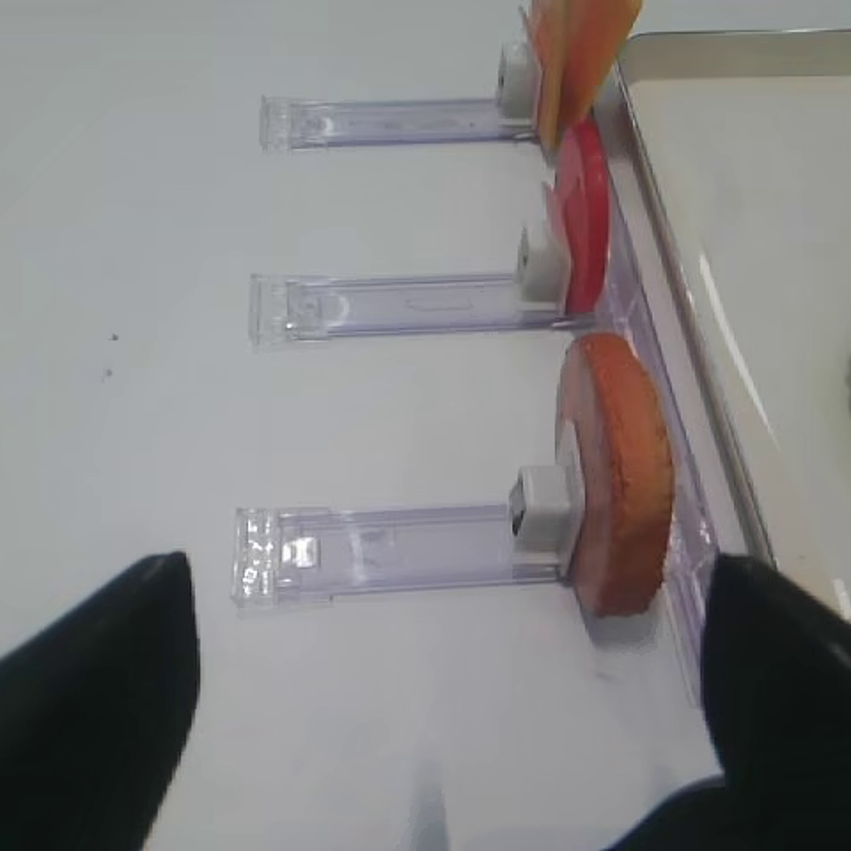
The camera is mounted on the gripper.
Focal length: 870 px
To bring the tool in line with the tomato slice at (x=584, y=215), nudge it right.
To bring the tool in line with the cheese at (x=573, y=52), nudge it right.
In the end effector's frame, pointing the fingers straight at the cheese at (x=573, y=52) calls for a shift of 3 in to the right and 3 in up.
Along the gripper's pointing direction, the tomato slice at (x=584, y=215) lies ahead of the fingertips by 10 in.
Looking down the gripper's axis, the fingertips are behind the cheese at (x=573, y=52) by 14 in.
